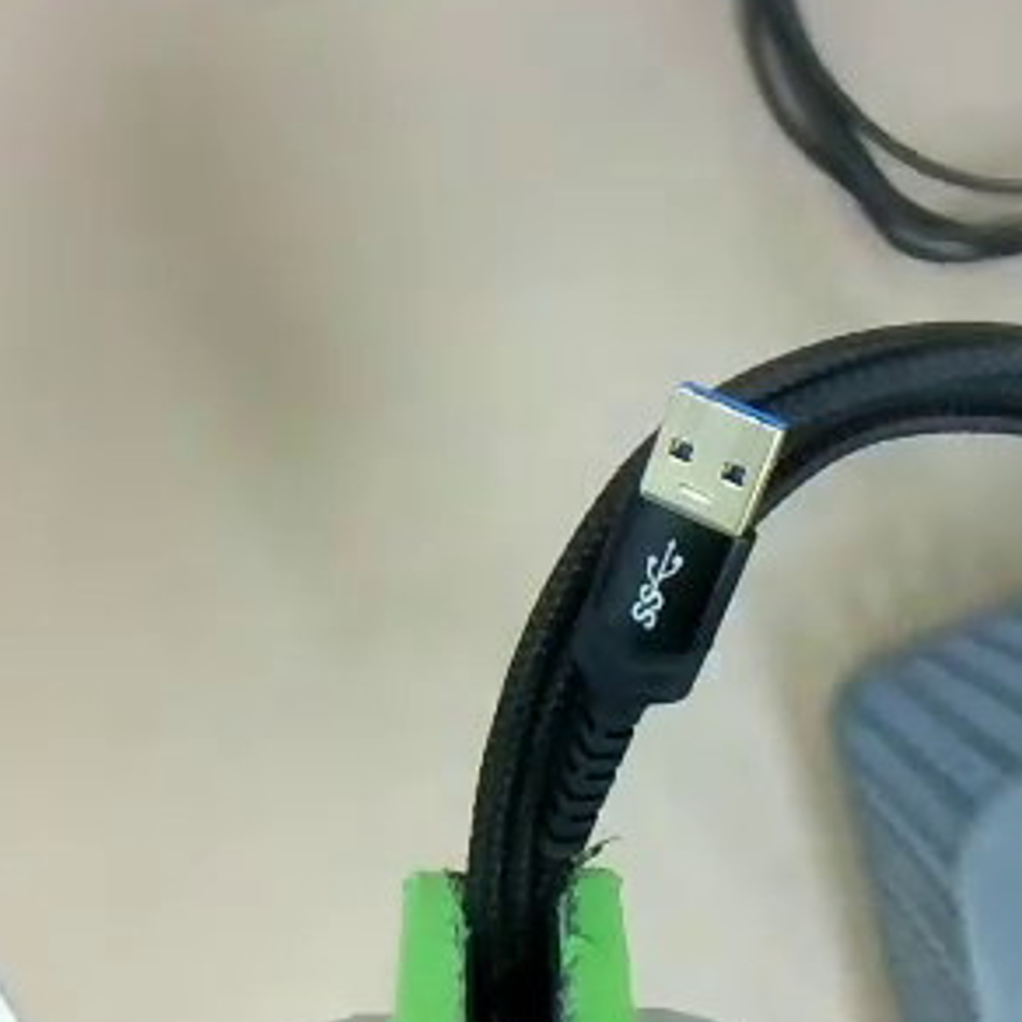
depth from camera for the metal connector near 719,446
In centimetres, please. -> 12.5
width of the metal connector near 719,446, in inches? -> 0.5
